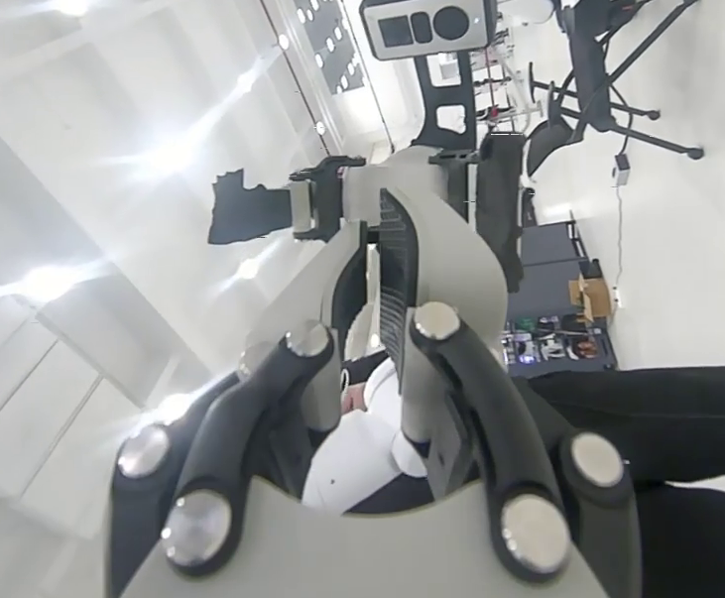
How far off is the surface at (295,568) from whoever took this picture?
6 cm
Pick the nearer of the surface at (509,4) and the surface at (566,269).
the surface at (509,4)
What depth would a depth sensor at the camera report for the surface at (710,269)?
202 cm
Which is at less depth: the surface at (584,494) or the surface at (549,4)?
the surface at (584,494)
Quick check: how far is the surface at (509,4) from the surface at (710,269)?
174 cm
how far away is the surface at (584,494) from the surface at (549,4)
296 cm
